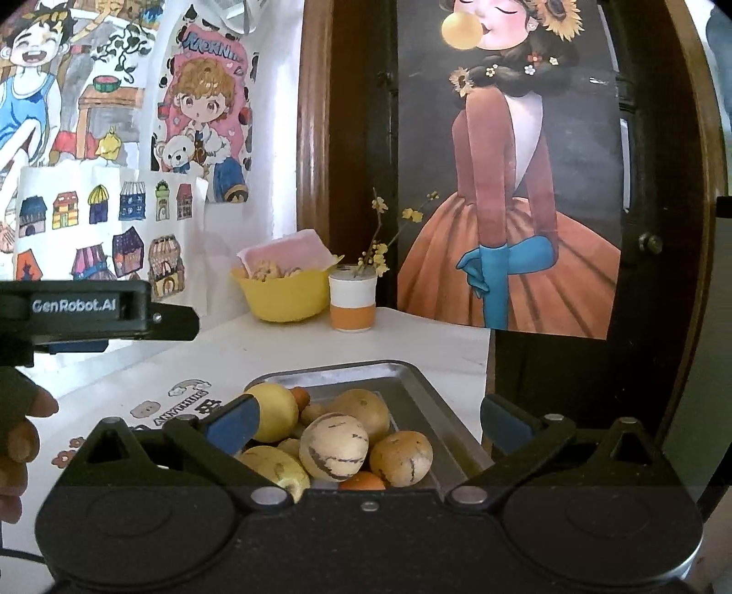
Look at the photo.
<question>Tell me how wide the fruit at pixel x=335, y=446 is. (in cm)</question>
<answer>Roughly 4.6 centimeters</answer>
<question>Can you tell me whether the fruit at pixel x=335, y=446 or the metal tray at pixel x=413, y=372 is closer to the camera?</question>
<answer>The fruit</answer>
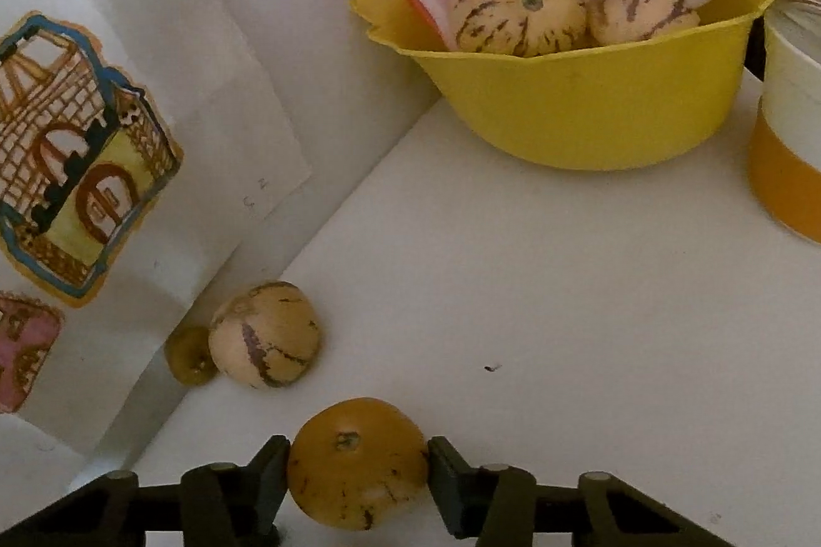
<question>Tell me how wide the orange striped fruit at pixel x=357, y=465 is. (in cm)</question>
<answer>Roughly 4.2 centimeters</answer>
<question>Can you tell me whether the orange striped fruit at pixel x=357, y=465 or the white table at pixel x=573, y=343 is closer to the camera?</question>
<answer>The orange striped fruit</answer>
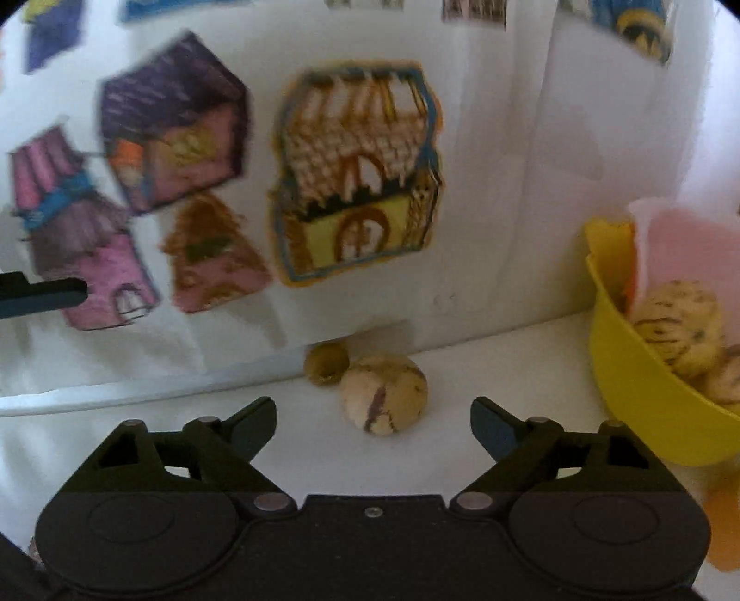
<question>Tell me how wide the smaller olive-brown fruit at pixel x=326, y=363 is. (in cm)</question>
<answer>Roughly 3.0 centimeters</answer>
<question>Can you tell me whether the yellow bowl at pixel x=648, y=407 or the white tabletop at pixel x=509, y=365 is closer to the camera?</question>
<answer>The yellow bowl</answer>
